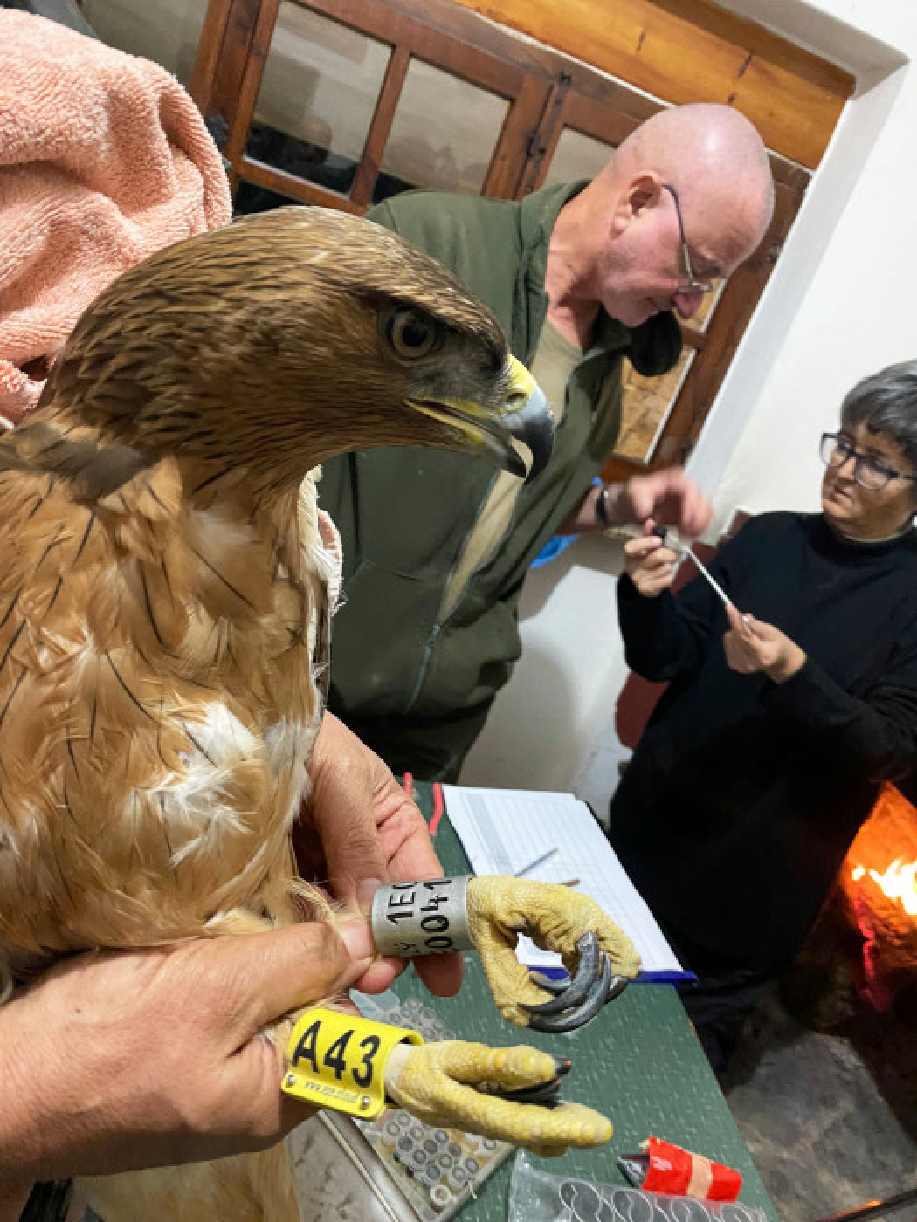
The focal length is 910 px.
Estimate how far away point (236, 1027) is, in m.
0.454
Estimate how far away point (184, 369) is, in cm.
41.3
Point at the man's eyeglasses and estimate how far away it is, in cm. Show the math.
Location: (685, 252)
Endpoints: (668, 184), (697, 292)
Apparent size = sqrt((697 - 668)**2 + (292 - 184)**2) = 112 px
Real size ~ 11.6 cm
Distance = focal length * real size / apparent size = 910 * 11.6 / 112 = 94.2 cm
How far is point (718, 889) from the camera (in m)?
1.027
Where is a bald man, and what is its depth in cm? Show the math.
Location: (577, 350)
Endpoints: (362, 737), (703, 103)
Apparent size = sqrt((703 - 362)**2 + (737 - 103)**2) = 720 px
Real size ~ 77.9 cm
Distance = focal length * real size / apparent size = 910 * 77.9 / 720 = 98.5 cm
